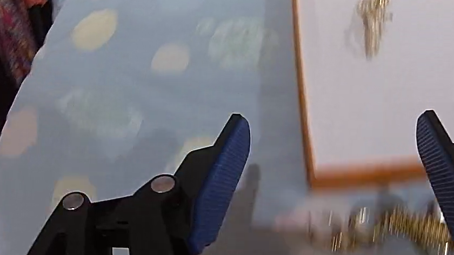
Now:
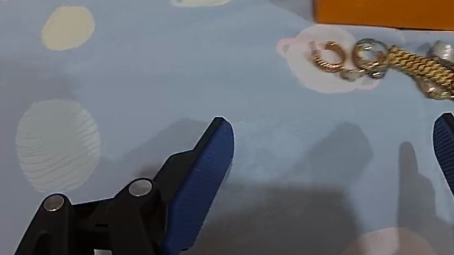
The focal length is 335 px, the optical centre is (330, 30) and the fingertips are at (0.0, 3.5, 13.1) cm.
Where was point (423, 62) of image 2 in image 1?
[422, 223]
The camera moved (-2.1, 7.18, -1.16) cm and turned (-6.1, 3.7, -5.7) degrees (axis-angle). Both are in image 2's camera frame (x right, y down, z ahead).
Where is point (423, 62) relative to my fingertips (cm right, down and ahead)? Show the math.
Same point in image 1: (422, 223)
Lens distortion: too large to triangulate
Depth ≈ 17.5 cm
Right of the camera = (x - centre x) * depth / focal length = (423 - 330) * 17.5 / 335 = 4.9 cm
Down from the camera = (y - centre y) * depth / focal length = (62 - 30) * 17.5 / 335 = 1.7 cm
From the fingertips = (right, down, depth) - fingertips = (4.9, 1.7, 17.5) - (0.0, 3.5, 13.1) = (4.9, -1.8, 4.4) cm
If I closed now, would that point be between the fingertips? no
